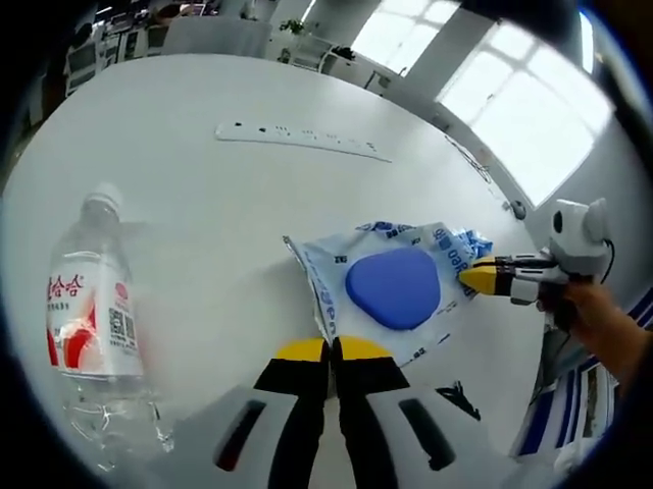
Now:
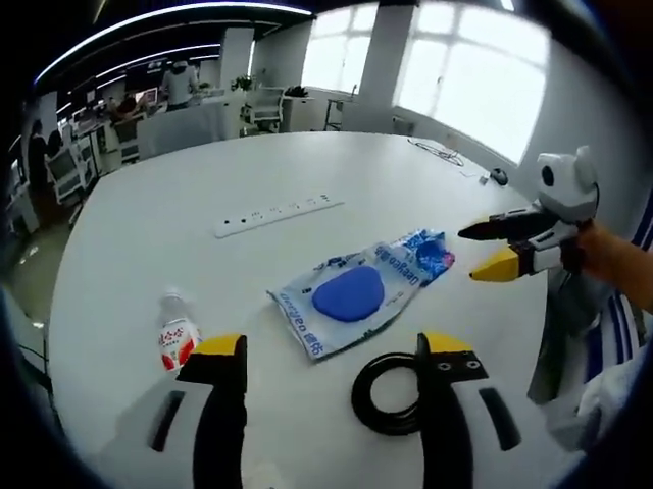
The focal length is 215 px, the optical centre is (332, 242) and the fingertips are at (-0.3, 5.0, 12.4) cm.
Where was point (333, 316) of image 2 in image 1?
[371, 313]
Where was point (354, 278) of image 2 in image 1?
[405, 263]
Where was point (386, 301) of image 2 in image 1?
[438, 309]
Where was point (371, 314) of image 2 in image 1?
[421, 324]
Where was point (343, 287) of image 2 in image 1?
[390, 272]
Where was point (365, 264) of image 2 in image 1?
[420, 246]
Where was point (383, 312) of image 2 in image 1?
[433, 325]
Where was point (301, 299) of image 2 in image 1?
[332, 271]
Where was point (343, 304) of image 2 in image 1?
[389, 298]
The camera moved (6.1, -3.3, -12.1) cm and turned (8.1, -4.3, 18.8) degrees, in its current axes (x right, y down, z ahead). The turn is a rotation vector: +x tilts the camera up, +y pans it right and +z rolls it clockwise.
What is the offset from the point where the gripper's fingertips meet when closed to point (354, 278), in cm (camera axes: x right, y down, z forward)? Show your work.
Match in image 1: (405, 263)
Lens distortion: small
Corrected for the turn = (405, 263) rotated by (-8.1, 4.3, -18.8) degrees = (433, 266)
Shift in x = 433 − 354 = 79 px
Pixels from centre = 433 − 332 = 101 px
Depth = (focal length × move right − pixels from centre × move ahead) ÷ shift = (215 × 6.1 − 101 × (-12.1)) ÷ 79 = (1311.5 − (-1222.1)) ÷ 79 = 2533.6 ÷ 79 = 32.1 cm
Right of the camera = (x − centre x) × depth ÷ focal length = (354 − 332) × 32.1 ÷ 215 = 3.3 cm
Down from the camera = (y − centre y) × depth ÷ focal length = (278 − 242) × 32.1 ÷ 215 = 5.4 cm
From the fingertips = (right, down, depth) − fingertips = (3.3, 5.4, 32.1) − (-0.3, 5.0, 12.4) = (3.6, 0.4, 19.7) cm
Would the fingertips close on that exact spot? no
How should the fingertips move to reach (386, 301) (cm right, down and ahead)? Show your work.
Match in image 1: (438, 309)
Lens distortion: too large to triangulate
Estimated depth ≈ 29.2 cm
Right of the camera ≈ 7.7 cm
Down from the camera ≈ 8.3 cm
From the fingertips = (right, down, depth) − fingertips = (7.7, 8.3, 29.2) − (-0.3, 5.0, 12.4) = (8.0, 3.3, 16.8) cm
Would the fingertips close on that exact spot? no
